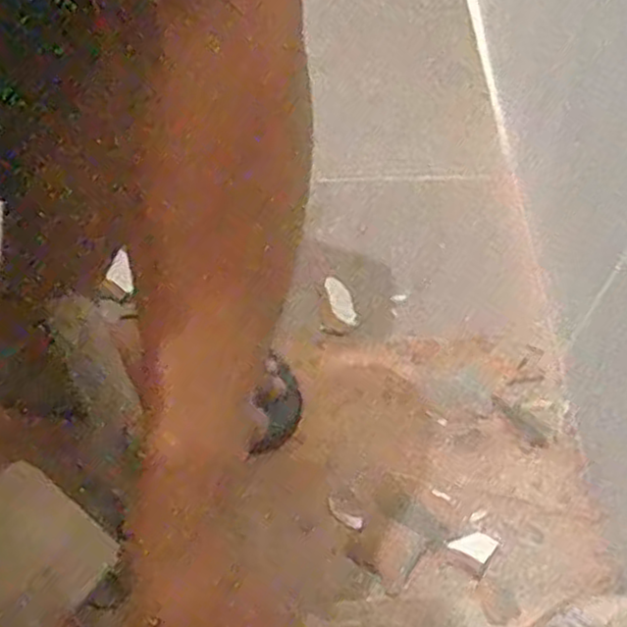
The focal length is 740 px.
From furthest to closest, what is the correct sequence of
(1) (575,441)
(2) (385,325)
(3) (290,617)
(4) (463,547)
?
(2) (385,325) > (1) (575,441) > (4) (463,547) > (3) (290,617)

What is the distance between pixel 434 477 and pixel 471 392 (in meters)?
0.10

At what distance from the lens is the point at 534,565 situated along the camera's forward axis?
608mm

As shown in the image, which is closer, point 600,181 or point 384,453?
point 384,453

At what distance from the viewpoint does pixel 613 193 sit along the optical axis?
711mm

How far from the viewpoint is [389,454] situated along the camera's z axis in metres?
0.66

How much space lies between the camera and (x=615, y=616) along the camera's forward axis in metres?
0.51

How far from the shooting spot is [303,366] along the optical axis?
0.72 m

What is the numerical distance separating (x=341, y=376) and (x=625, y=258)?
293mm

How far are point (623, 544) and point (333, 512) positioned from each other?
0.25 m

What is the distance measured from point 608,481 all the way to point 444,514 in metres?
0.15

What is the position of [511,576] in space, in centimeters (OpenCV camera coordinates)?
(16.1, 21.3, 60.1)

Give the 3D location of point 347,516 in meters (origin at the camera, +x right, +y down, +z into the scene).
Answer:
(0.029, 0.170, 0.624)

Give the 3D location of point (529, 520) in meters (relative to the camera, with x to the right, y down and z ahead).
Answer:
(0.185, 0.177, 0.633)

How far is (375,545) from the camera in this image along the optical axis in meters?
0.61

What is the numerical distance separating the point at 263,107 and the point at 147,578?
33.3 cm

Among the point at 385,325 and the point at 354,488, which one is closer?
the point at 354,488

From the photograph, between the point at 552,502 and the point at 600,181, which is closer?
the point at 552,502

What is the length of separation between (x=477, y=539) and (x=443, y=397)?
0.13 m

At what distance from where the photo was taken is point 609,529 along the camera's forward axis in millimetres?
631

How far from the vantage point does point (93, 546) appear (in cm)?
49.8

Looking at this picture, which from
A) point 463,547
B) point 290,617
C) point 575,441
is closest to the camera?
point 290,617

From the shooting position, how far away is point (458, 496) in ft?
2.09
